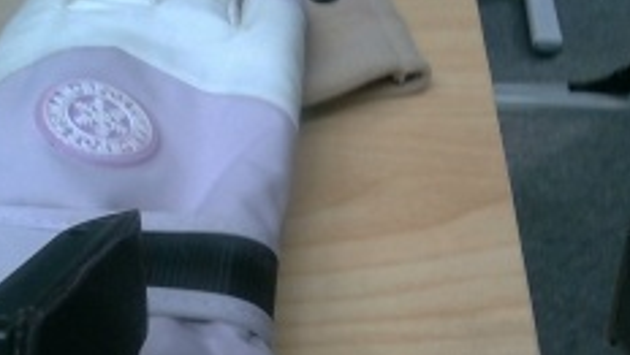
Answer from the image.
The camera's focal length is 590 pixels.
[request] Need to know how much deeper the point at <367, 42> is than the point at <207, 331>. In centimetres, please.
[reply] roughly 12.4 cm
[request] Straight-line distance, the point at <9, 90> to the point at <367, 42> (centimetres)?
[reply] roughly 12.6 cm
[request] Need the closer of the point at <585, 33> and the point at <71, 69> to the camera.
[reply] the point at <71, 69>
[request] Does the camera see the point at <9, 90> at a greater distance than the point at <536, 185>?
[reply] nope
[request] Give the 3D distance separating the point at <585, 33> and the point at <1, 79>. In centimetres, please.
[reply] roughly 151.2 cm
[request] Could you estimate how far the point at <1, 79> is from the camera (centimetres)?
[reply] roughly 16.8 cm
